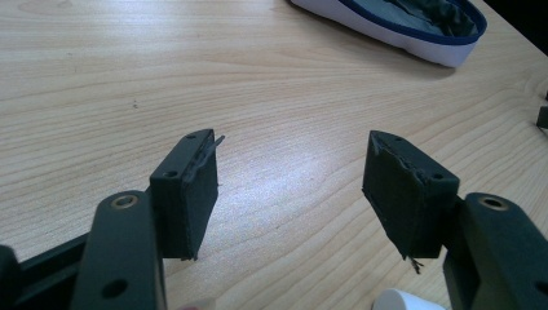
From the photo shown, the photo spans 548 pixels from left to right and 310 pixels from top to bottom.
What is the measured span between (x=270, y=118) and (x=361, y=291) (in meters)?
0.11

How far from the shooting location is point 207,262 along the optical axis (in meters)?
0.13

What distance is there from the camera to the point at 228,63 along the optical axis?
0.651ft

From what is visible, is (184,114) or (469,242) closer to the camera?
(469,242)

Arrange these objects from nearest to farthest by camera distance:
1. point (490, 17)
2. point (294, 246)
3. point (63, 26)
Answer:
1. point (294, 246)
2. point (63, 26)
3. point (490, 17)

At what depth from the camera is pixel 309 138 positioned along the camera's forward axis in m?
0.19

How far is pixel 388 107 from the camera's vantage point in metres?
0.23

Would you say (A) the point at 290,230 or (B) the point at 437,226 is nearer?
(B) the point at 437,226

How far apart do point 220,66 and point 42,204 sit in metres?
0.13

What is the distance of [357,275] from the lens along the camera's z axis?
0.483 ft

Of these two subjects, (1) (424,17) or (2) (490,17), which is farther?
(2) (490,17)

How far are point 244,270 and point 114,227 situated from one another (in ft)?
0.26

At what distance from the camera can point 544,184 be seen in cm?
25.3

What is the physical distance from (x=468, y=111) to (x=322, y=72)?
16.3 cm

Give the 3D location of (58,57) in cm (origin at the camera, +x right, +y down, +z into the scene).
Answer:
(-12.1, -5.5, 15.7)

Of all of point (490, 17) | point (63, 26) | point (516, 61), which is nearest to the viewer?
point (63, 26)

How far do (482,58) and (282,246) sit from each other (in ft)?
1.27

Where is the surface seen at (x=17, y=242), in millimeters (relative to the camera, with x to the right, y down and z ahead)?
(-99, 34, 108)

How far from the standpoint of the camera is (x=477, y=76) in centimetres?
32.6

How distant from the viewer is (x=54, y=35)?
0.16 m

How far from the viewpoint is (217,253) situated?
131 mm

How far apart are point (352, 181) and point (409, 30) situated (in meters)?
0.16

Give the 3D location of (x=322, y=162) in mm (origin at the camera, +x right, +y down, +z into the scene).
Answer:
(32, 5, 180)
